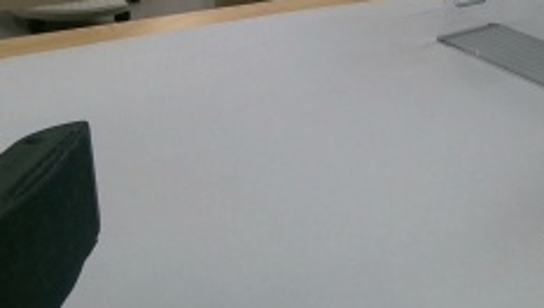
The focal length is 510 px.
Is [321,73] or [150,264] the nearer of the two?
[150,264]

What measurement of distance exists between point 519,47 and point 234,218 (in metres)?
0.306

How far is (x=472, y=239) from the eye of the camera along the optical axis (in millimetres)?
245

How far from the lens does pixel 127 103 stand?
334 mm

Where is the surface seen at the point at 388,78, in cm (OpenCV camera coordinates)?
(9.0, -5.9, 38.9)

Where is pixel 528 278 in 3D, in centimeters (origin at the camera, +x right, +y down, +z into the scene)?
(11.2, 5.4, 22.5)

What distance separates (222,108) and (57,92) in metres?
0.115

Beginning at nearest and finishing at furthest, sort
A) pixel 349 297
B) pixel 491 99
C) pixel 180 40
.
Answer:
pixel 349 297
pixel 491 99
pixel 180 40

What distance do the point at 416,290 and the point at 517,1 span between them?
0.290 m

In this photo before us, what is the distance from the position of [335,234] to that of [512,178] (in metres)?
0.117

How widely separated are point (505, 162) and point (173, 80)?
22.7cm

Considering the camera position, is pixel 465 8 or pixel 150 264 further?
pixel 465 8

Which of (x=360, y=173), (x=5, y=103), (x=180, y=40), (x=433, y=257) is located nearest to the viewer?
(x=433, y=257)

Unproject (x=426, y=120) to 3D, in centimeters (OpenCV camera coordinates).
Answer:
(10.3, -2.3, 33.7)

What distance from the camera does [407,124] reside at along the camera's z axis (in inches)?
12.99

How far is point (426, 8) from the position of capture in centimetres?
53.9

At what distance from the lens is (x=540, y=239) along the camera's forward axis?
24.7cm

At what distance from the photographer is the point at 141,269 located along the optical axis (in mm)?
219

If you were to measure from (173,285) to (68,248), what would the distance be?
13.3 cm

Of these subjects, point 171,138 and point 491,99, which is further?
point 491,99

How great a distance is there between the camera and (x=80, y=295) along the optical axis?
0.206m

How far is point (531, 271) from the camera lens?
22.9 cm

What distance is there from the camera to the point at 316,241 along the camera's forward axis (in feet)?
0.781
